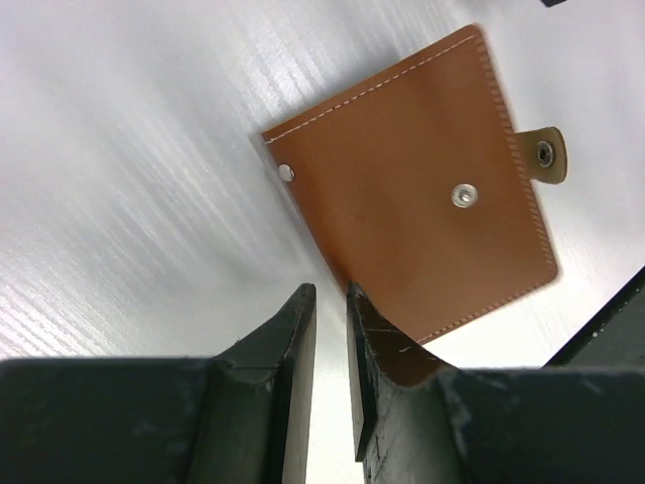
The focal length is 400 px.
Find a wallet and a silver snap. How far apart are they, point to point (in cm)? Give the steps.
Wallet: at (408, 170), depth ~ 14.5 cm
Silver snap: at (465, 194), depth ~ 15.0 cm
Difference across the image ~ 2.4 cm
Depth difference = 15.0 - 14.5 = 0.5 cm
Total distance = sqrt(difference across the image**2 + depth difference**2) = sqrt(2.4**2 + 0.5**2) = 2.5 cm
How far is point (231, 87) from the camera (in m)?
0.134
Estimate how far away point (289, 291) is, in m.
0.160
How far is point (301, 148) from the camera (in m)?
0.138
